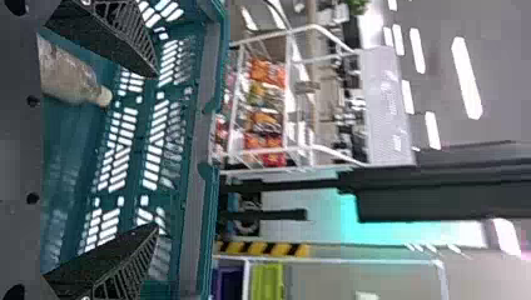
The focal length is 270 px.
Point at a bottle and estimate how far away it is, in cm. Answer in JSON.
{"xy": [70, 74], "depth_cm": 37.8}
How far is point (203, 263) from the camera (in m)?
0.332
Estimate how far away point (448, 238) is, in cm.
177.6
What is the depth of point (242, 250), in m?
2.139
